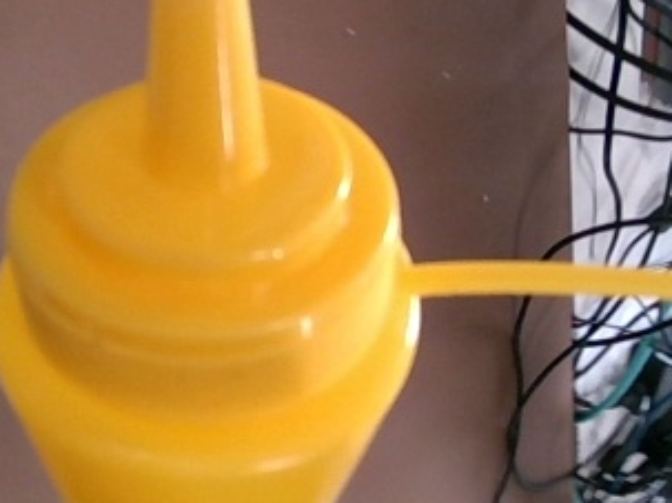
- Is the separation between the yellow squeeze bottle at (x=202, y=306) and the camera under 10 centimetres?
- yes
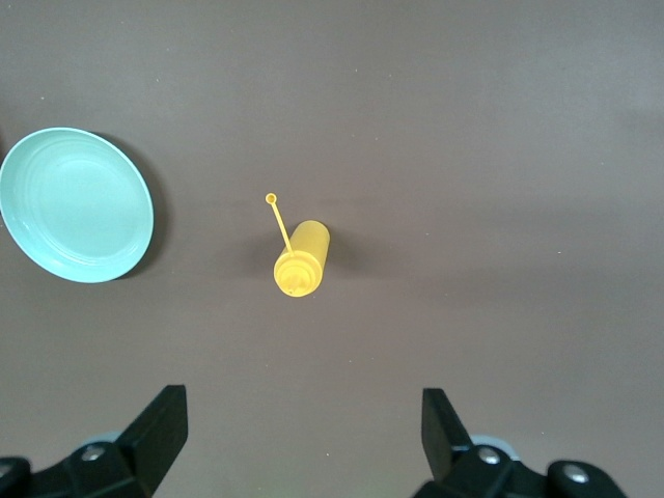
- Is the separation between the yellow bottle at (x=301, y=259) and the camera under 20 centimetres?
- no
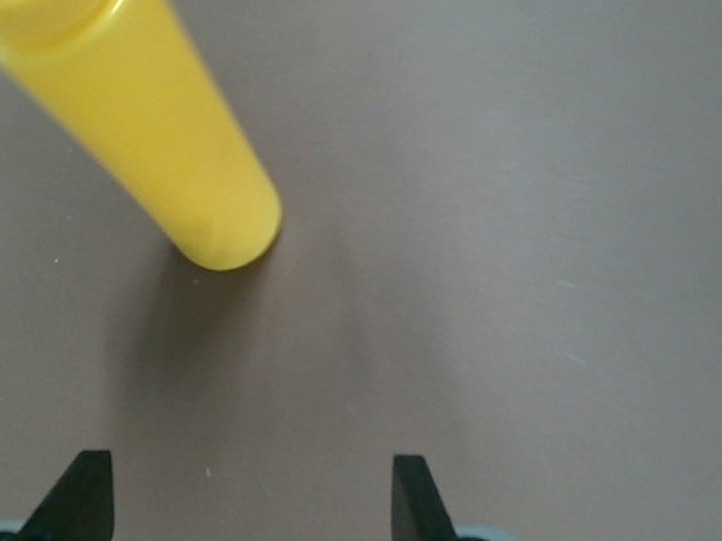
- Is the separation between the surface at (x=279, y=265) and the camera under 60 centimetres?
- yes
